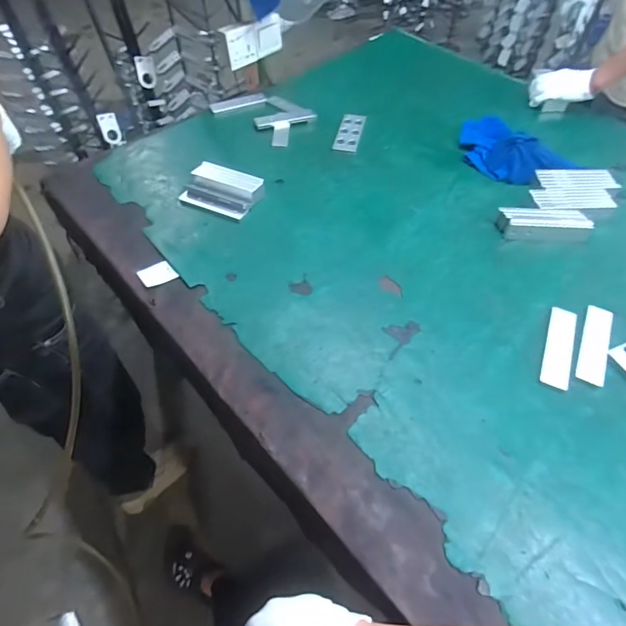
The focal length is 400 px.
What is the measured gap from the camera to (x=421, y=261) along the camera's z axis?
0.757 metres

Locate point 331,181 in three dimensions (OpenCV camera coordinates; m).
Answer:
(0.042, -0.295, 0.897)

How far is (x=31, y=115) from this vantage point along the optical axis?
1.606 m

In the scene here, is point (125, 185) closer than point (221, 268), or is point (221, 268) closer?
point (221, 268)

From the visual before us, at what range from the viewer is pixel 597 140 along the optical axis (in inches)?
38.06

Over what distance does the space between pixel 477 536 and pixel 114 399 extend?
2.454 feet

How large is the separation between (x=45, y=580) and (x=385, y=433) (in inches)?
47.38

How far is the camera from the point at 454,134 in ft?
3.314

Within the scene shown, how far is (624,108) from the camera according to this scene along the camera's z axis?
1.015 m

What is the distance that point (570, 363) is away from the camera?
61.9 centimetres

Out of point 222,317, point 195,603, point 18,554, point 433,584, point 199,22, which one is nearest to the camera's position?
point 433,584

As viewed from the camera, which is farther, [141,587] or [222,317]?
[141,587]

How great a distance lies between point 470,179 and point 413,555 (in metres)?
0.747

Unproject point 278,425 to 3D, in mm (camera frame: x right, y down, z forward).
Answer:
(-49, 162, 576)

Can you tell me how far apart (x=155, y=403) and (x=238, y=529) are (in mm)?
551

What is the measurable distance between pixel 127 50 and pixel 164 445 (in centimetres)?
133.7

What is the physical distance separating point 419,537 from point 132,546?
3.295ft

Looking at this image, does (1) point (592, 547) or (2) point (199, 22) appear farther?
(2) point (199, 22)

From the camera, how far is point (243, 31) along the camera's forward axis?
0.967 metres

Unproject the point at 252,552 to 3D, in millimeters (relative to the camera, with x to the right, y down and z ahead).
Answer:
(-154, 607, 1019)

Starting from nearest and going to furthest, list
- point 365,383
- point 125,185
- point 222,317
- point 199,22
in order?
point 365,383 < point 222,317 < point 125,185 < point 199,22

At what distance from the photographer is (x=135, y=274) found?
0.738 meters

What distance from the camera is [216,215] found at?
2.781 ft
